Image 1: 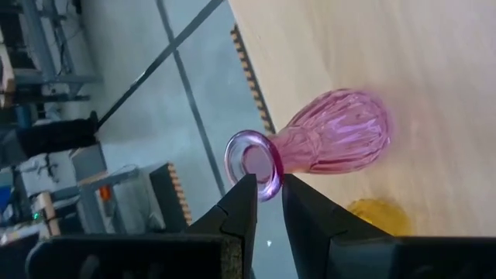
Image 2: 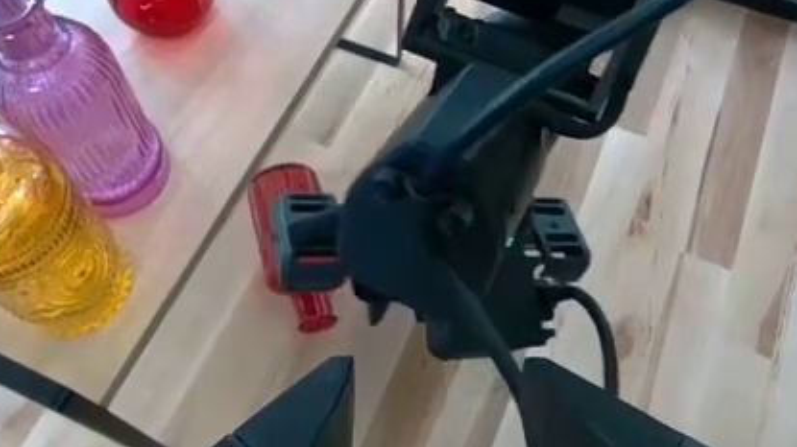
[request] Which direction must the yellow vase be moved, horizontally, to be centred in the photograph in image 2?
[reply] right
